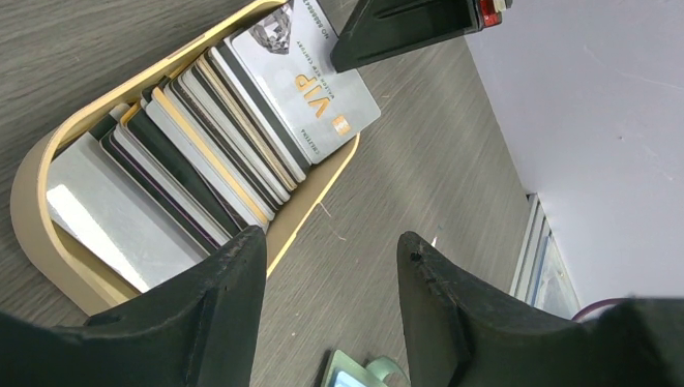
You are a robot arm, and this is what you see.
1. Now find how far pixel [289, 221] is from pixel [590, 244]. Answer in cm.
About 63.2 centimeters.
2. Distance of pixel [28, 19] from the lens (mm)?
About 182 millimeters.
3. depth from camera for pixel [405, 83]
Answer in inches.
About 16.7 inches.
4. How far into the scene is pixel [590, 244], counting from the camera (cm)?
About 70.3 centimeters.
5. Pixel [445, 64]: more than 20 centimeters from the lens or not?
Yes.
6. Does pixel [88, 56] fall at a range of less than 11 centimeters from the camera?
No.
